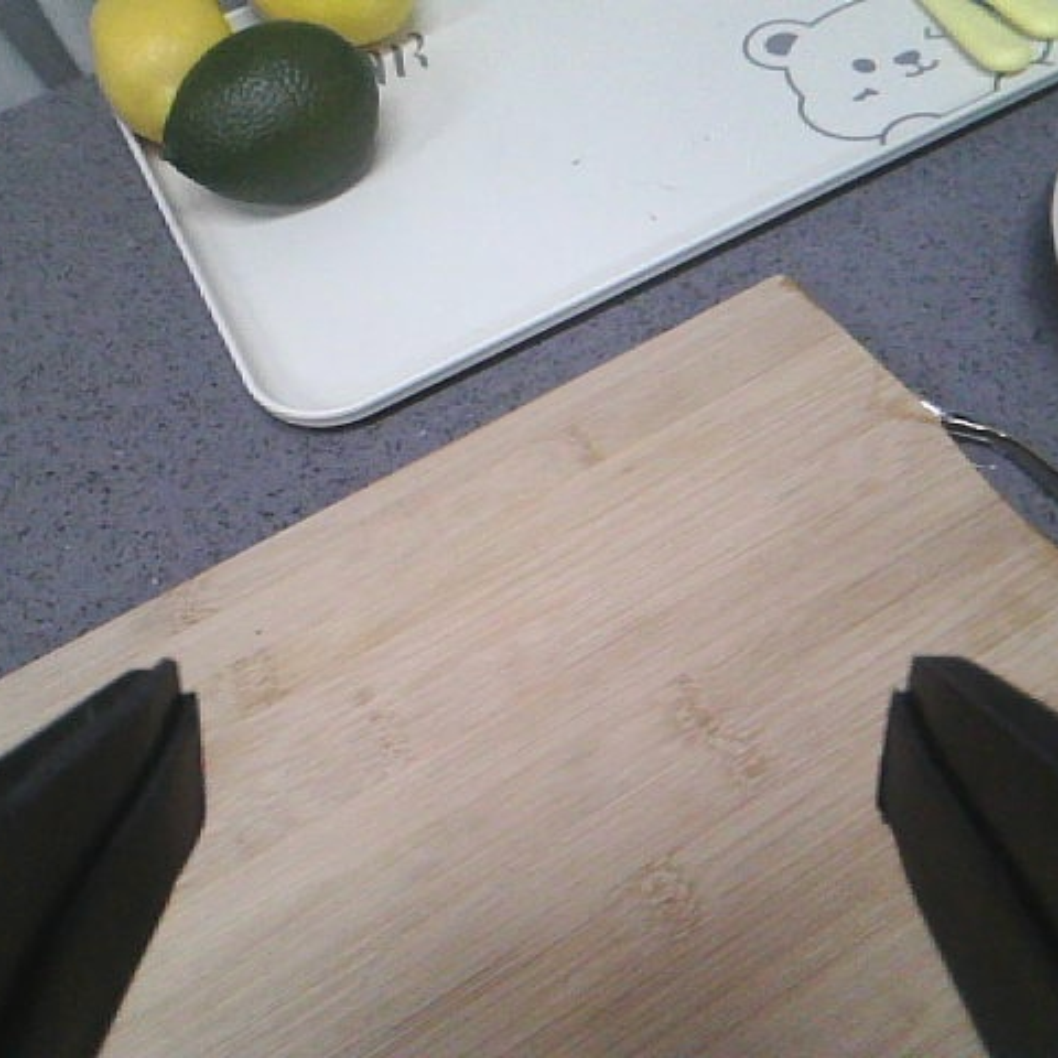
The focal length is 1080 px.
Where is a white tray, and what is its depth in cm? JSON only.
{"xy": [571, 144], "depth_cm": 45.8}
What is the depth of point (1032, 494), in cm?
33.7
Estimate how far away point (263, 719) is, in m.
0.31
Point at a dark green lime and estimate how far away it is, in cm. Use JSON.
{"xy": [274, 120], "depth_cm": 41.5}
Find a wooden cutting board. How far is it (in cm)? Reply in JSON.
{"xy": [547, 699], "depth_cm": 30.3}
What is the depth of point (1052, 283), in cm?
38.6
